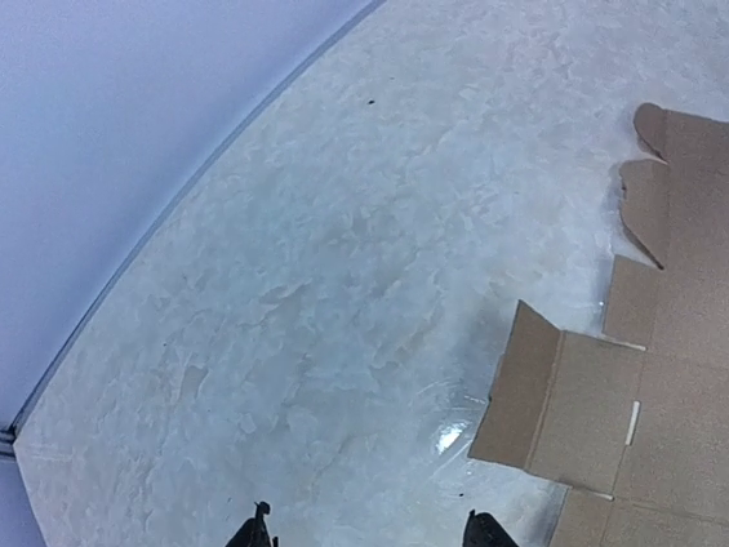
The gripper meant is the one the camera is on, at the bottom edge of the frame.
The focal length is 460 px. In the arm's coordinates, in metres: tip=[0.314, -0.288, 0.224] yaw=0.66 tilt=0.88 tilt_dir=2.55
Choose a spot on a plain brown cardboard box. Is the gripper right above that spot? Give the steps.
Plain brown cardboard box: pixel (652, 422)
Where the gripper would land: (483, 491)
Offset right in the image ≈ 0.120 m
Offset up in the image ≈ 0.032 m
Image right, in the arm's axes = (cos(yaw), sin(yaw)) = (cos(0.66), sin(0.66)) = (0.790, 0.613)
Image up, in the arm's axes = (-sin(yaw), cos(yaw)) = (-0.613, 0.790)
Move = offset right · image right + offset up · image up = 0.120 · (0.790, 0.613) + 0.032 · (-0.613, 0.790) = (0.075, 0.099) m
New position = tip + move = (0.314, -0.288) + (0.075, 0.099) = (0.389, -0.189) m
Distance to move = √(0.075² + 0.099²) = 0.124 m
Lined up (within 0.02 m)? 0.124 ≥ 0.02, so no
